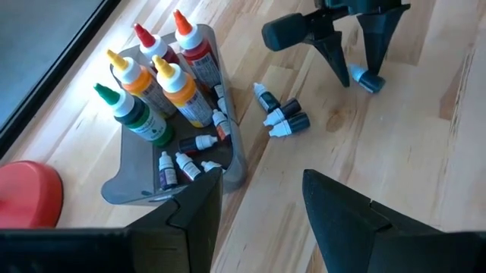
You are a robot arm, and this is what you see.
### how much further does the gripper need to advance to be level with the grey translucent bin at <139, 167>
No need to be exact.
Approximately 193 millimeters

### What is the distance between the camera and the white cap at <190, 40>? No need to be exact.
Approximately 259 millimeters

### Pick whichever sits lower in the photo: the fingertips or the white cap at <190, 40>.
The fingertips

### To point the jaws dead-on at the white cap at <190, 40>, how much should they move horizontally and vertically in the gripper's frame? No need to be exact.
68 millimeters left, 64 millimeters up

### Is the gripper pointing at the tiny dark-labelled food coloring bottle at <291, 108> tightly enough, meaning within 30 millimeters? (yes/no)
No

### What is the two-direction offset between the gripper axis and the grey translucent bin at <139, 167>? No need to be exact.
149 millimeters left, 90 millimeters down

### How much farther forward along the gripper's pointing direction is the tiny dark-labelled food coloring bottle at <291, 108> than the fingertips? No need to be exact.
Approximately 193 millimeters

